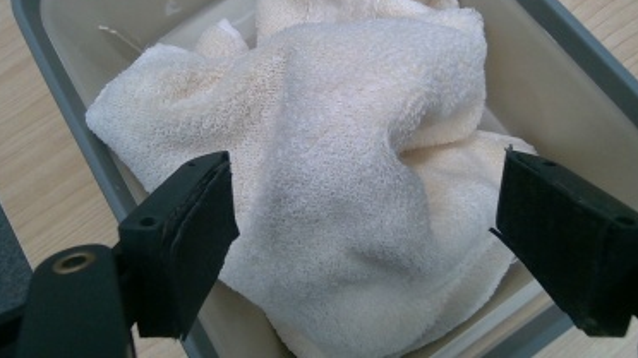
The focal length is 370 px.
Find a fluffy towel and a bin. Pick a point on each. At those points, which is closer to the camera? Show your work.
Fluffy towel: pixel (338, 108), depth ≈ 11.1 cm
Bin: pixel (103, 2), depth ≈ 21.2 cm
Depths: 11.1 < 21.2
Answer: fluffy towel
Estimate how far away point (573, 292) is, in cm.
7.3
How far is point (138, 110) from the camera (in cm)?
13.8
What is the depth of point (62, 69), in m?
0.169
